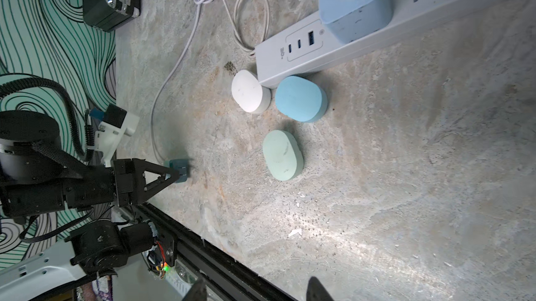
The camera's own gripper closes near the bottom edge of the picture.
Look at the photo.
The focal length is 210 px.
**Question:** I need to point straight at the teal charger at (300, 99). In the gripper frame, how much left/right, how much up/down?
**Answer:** 0.05 meters right; 0.05 meters up

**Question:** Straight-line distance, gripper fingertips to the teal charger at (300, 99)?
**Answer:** 0.19 meters

